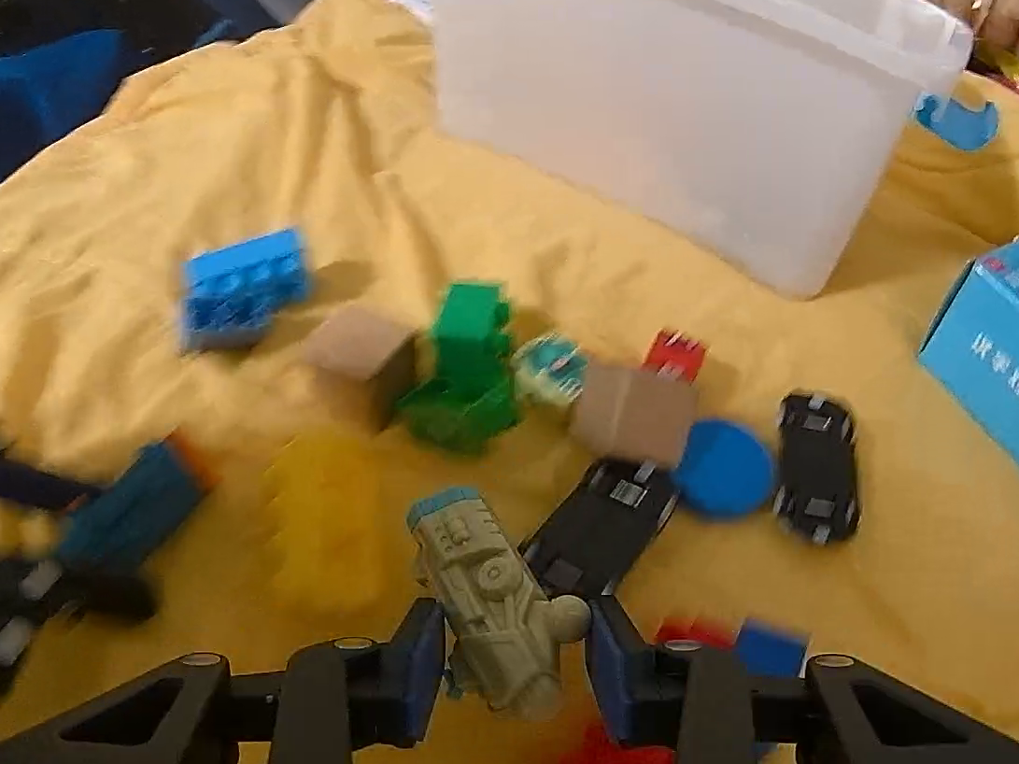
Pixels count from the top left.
Depth reading at the yellow cloth? Use a full sentence. The distance between the camera and the yellow cloth comes out to 21.3 cm.
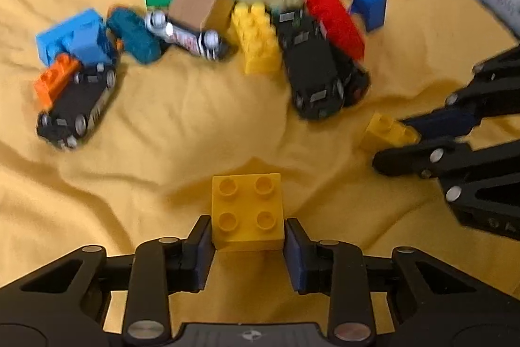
Depth reading at the small yellow brick @ column 247, row 204? Use a full sentence. The distance between the camera and the small yellow brick @ column 247, row 204 comes out to 14.5 cm.
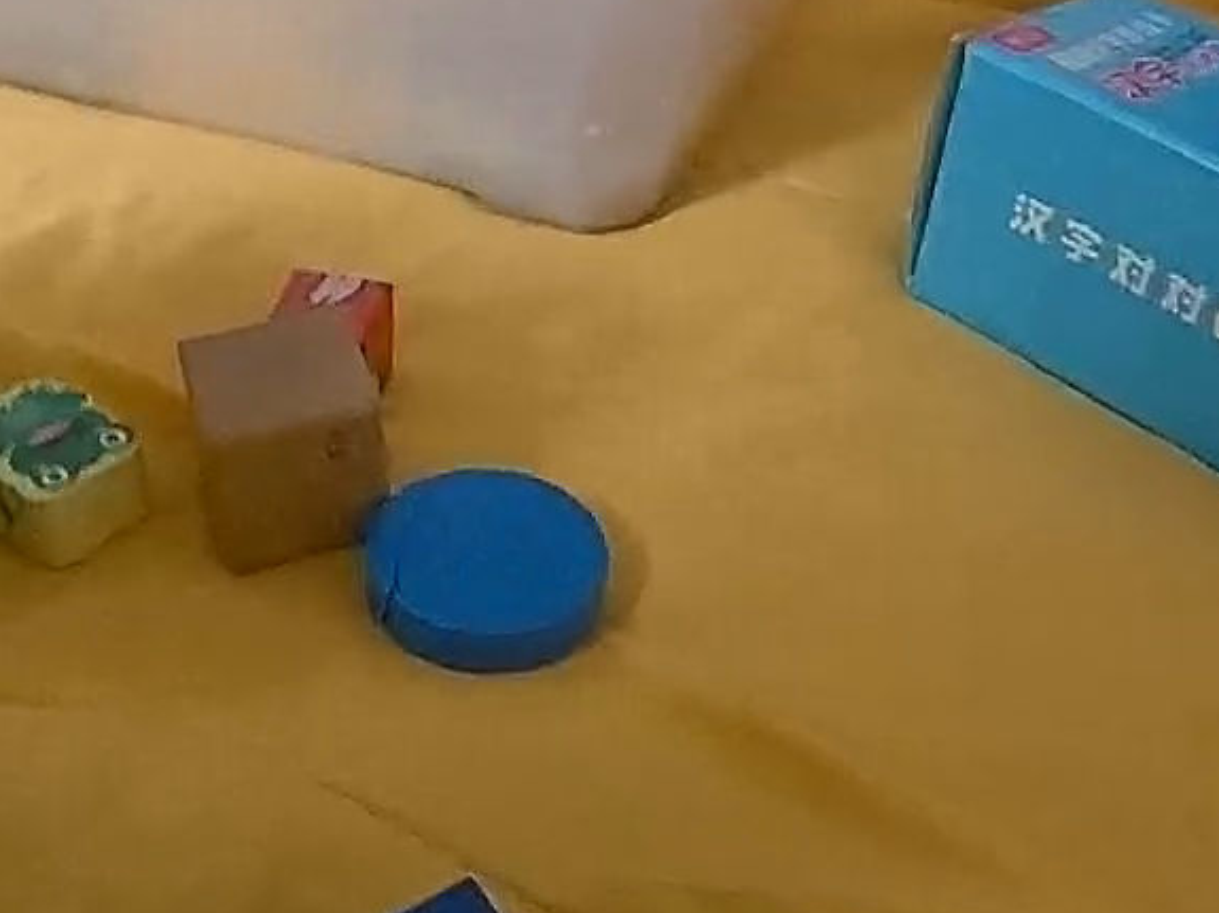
Depth reading at the wooden cube @ column 285, row 401? Use a full sentence. The distance between the camera and the wooden cube @ column 285, row 401 comes out to 24.5 cm.
